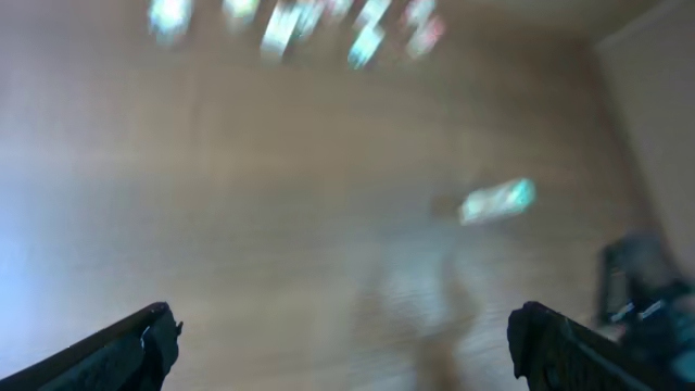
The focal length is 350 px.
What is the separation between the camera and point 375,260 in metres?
0.43

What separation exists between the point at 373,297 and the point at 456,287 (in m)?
0.13

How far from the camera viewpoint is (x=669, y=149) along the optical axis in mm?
799

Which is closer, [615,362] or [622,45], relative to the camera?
[615,362]

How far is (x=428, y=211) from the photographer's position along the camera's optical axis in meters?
0.49

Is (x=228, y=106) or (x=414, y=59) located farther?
(x=414, y=59)

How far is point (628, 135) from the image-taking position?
820mm

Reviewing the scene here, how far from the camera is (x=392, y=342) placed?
41.1cm

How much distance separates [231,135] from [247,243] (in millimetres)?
125

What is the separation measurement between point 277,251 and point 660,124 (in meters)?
0.94

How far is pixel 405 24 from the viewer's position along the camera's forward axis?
0.59m

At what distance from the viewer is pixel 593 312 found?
582 millimetres

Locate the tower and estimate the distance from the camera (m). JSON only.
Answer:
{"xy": [496, 203], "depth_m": 0.471}

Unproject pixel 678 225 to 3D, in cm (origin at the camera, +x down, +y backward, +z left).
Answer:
(6.4, -76.8, -72.7)

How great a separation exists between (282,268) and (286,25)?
0.986 ft

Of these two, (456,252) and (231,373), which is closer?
(231,373)

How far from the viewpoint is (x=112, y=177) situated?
33.6cm

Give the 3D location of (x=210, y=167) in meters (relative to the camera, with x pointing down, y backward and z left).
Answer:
(-0.030, -0.378, 0.149)
